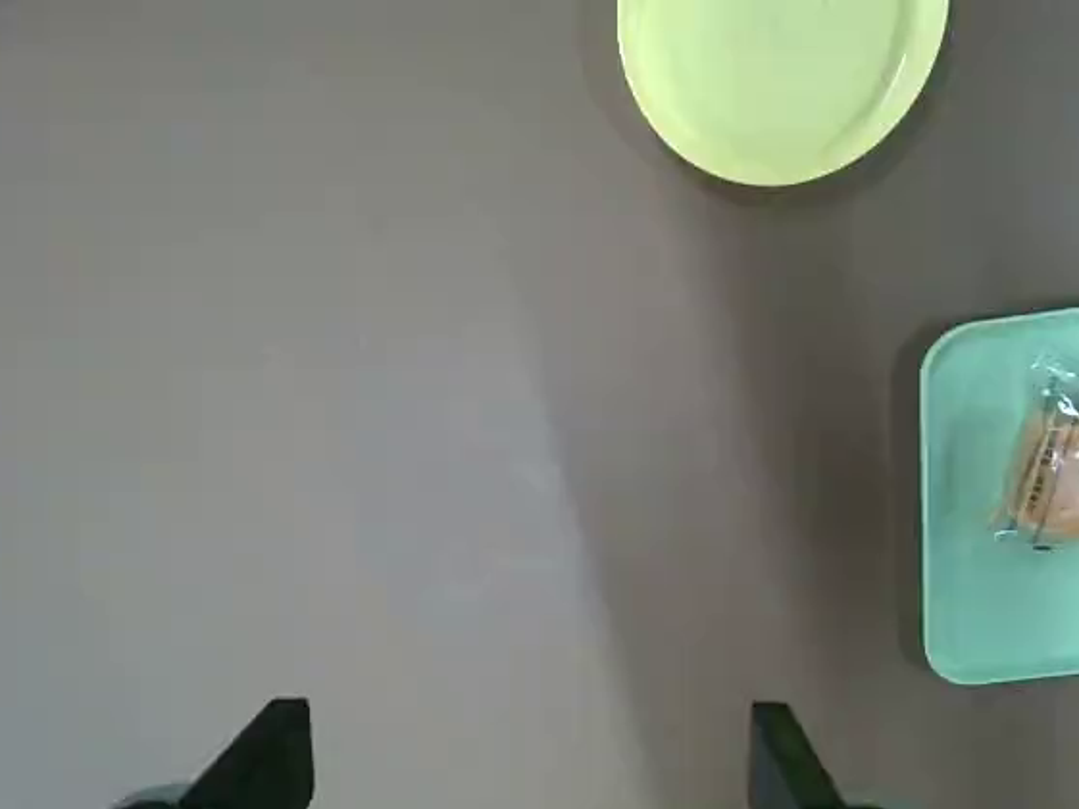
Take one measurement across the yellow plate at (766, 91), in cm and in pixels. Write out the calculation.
Real span ≈ 16.6 cm
Edges: (633, 93), (918, 93)
Apparent span = 918 − 633 = 285 px
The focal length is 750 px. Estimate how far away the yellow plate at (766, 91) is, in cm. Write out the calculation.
Distance from the camera = focal length × real span ÷ apparent span = 750 × 16.6 ÷ 285 = 43.7 cm
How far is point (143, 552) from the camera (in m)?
0.558
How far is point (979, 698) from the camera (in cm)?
55.6
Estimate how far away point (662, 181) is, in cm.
46.7
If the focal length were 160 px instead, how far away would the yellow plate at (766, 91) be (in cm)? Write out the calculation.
Distance from the camera = focal length × real span ÷ apparent span = 160 × 16.6 ÷ 285 = 9.3 cm
